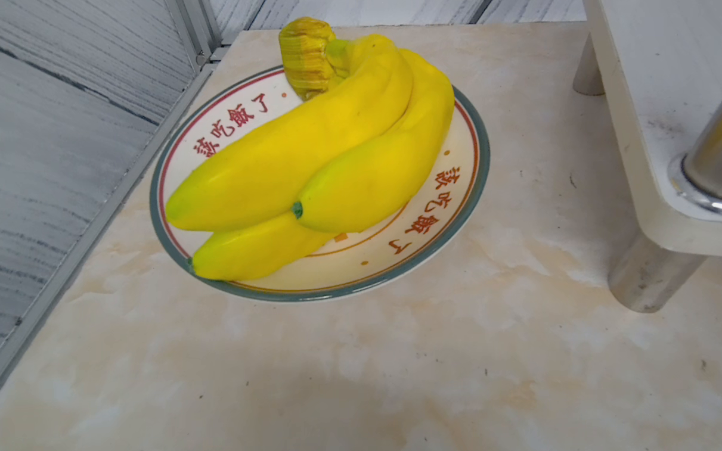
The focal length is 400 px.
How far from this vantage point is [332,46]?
0.252 m

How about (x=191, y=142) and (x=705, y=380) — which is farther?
(x=191, y=142)

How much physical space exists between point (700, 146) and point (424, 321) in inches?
4.52

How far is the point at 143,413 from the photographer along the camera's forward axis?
0.168 m

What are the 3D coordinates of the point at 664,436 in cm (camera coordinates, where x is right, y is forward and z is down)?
(11.2, 15.3, 7.3)

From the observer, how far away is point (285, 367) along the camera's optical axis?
0.583ft

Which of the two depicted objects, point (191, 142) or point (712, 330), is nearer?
point (712, 330)

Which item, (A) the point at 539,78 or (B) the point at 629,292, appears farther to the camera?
(A) the point at 539,78

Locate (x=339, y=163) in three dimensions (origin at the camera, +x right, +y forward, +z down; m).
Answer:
(-0.009, 0.168, -0.024)

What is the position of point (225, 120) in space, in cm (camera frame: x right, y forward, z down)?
(-9.4, 27.4, -6.7)

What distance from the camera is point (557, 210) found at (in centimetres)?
22.2

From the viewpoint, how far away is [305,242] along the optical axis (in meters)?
0.185

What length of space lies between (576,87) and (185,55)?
13.47 inches

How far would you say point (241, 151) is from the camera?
6.20 inches

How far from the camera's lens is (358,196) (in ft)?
0.557

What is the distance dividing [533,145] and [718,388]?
5.58 inches

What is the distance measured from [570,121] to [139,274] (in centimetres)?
27.4

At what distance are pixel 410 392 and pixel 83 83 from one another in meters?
0.316

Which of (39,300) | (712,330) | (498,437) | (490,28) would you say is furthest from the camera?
(490,28)

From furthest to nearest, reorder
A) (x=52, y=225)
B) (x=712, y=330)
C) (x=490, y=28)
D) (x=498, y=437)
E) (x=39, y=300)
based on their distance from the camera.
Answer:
(x=490, y=28)
(x=52, y=225)
(x=39, y=300)
(x=712, y=330)
(x=498, y=437)

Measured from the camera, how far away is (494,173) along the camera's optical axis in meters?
0.241

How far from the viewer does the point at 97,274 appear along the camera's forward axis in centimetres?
21.8

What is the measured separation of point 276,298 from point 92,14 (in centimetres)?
28.1
